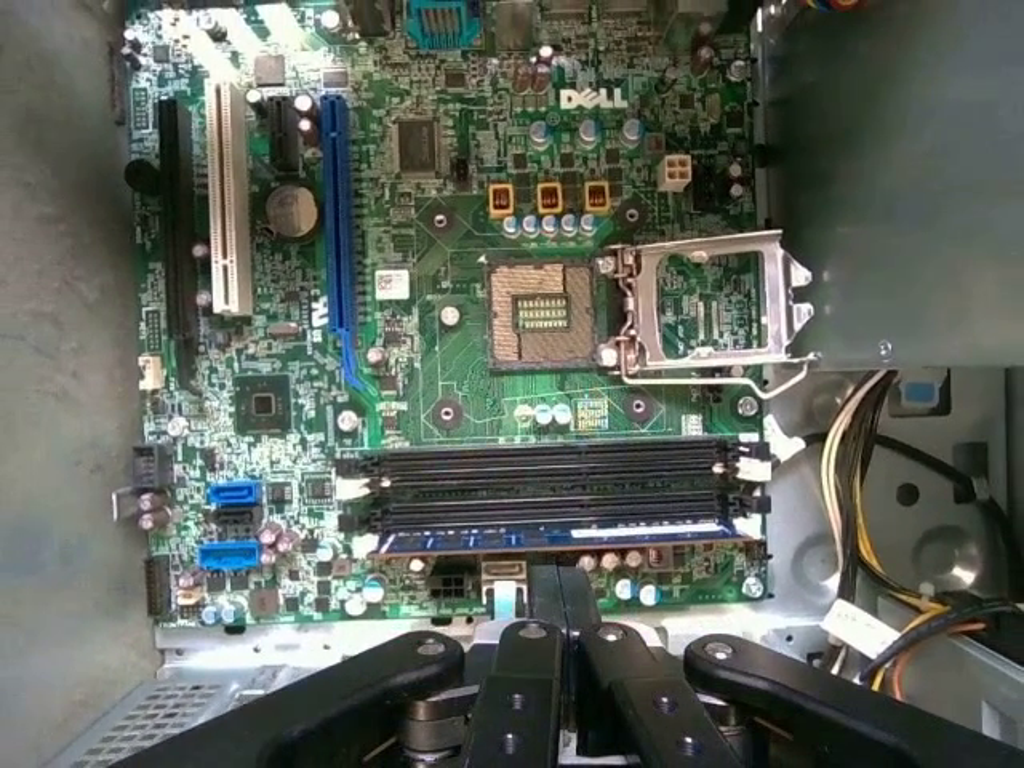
> What width must the gripper clear to close on the CPU socket located at x=544, y=312?
That'd be about 4.0 centimeters.
> How far are the CPU socket located at x=544, y=312 and the ram located at x=560, y=540 from each other?
The distance is about 8.6 centimeters.
> Looking at this photo, what's the depth of the green motherboard located at x=450, y=368?
It's about 24.7 centimeters away.
